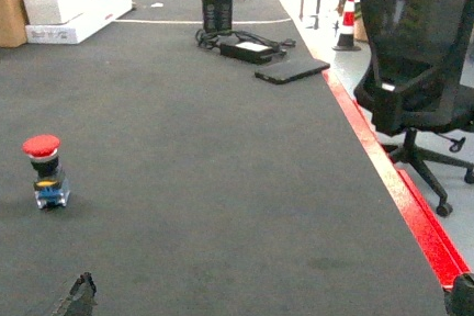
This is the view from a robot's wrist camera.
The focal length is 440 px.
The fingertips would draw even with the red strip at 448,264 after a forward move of 270 mm.
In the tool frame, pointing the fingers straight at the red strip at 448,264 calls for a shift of 207 mm right and 218 mm down.
